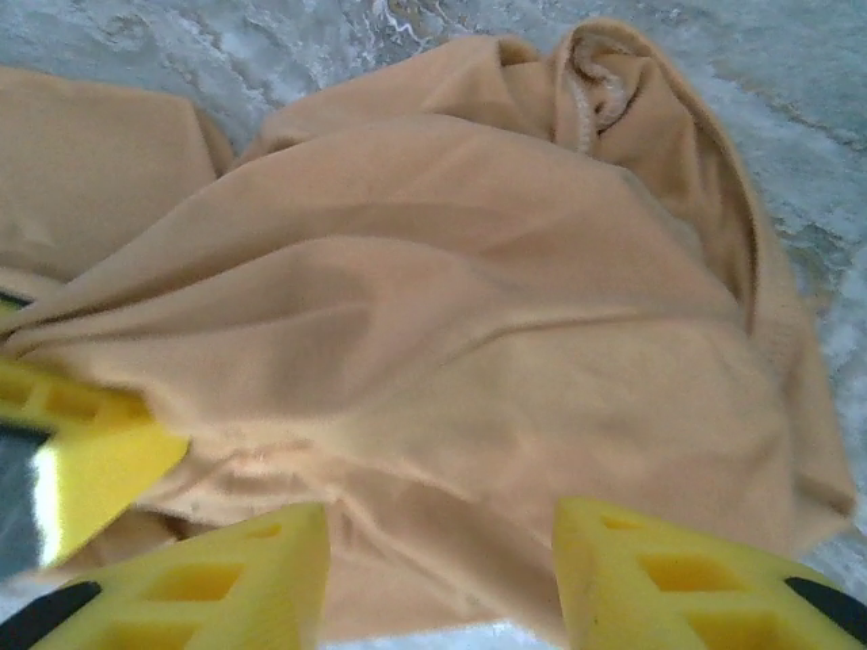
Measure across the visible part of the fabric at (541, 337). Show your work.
Physical span ≈ 21.4 cm
Edges: (75, 374), (809, 317)
Span in pixels = √((809 − 75)² + (374 − 317)²) = 736 px
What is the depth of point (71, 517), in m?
0.11
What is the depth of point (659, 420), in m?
0.13
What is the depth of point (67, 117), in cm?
23.5
